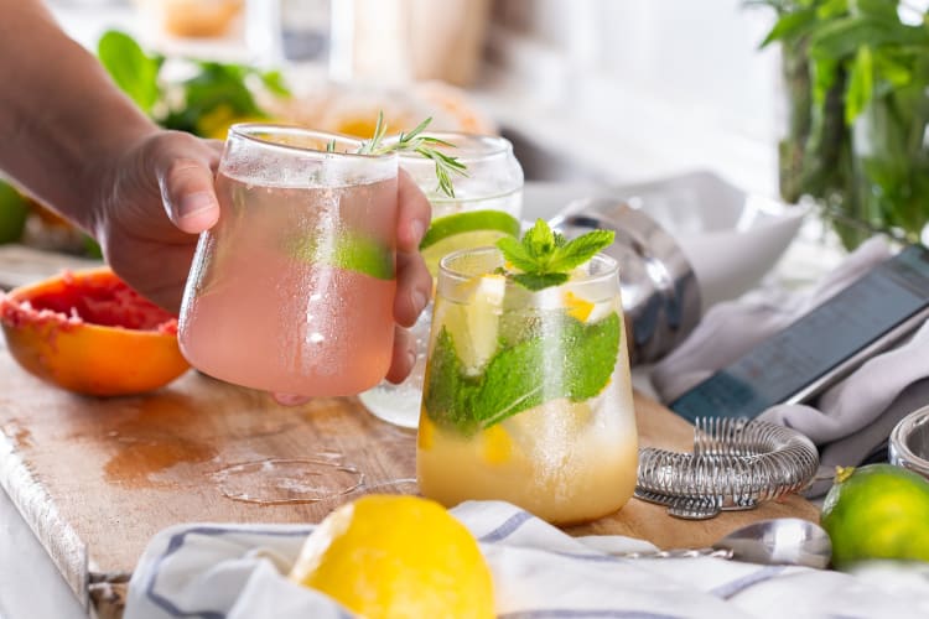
The z-distance from the camera to the metal spring strainer near x=727, y=468 is 0.78 m.
The rosemary sprig has a depth from the camera of 0.80 m.
In the real scene, the stemless wine glass near x=449, y=234 and the glass of pink drink near x=295, y=265 are separated by 0.12 m, point to point.
From the viewpoint of this photo, the stemless wine glass near x=449, y=234 is 0.87 m away.
Measured from the camera, the surface at x=159, y=405 is 0.90 m away.
The straight-line distance between the metal spring strainer near x=727, y=468 and the surface at x=159, y=405 is 0.26 m.
Comparing the surface at x=688, y=355 with the surface at x=257, y=324, the nearer to the camera is the surface at x=257, y=324.
In this image, the depth of the glass of pink drink near x=295, y=265 is roughly 0.77 m.
